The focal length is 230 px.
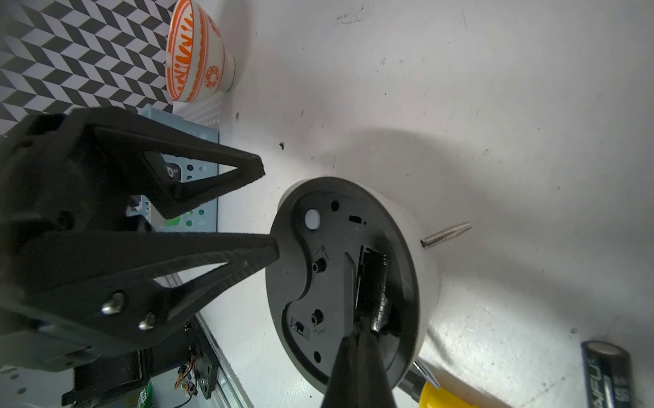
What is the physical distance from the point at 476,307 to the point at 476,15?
0.487 feet

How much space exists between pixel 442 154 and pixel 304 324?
122 millimetres

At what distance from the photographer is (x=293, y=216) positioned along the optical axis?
0.137m

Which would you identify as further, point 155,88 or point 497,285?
point 155,88

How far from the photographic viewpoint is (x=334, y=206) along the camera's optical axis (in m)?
0.124

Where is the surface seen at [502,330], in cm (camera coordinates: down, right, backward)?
(5.7, 8.5, -11.5)

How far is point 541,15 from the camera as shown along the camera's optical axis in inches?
4.26

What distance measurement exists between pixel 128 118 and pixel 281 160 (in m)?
0.127

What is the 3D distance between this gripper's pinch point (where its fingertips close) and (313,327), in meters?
0.036

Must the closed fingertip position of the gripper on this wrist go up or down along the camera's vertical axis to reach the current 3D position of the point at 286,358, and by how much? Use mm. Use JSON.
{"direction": "down", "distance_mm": 90}

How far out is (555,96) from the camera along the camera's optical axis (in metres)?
0.104

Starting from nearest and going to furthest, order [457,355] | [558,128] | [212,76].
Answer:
[558,128]
[457,355]
[212,76]

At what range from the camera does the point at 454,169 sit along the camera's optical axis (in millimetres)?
130

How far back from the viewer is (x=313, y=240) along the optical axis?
129mm

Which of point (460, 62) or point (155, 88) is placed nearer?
point (460, 62)

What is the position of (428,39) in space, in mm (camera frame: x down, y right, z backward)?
(-98, 59, -142)

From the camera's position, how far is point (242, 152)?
0.147 m

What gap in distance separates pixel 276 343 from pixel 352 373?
0.207 meters

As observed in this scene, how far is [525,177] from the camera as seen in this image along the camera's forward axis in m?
0.110

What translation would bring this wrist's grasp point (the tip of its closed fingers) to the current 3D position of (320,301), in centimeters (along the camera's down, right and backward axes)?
(-0.4, -0.8, -2.9)

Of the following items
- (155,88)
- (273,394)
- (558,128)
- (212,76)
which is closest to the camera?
(558,128)

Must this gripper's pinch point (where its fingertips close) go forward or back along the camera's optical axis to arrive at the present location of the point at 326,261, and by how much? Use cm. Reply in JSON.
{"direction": "forward", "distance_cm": 2.8}

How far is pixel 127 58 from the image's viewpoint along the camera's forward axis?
1.500 ft

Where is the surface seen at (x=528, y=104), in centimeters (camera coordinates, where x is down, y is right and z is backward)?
(-4.7, 9.4, -11.0)

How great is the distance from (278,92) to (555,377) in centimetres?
27.9

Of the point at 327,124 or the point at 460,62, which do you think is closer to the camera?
the point at 460,62

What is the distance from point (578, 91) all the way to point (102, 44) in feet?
2.227
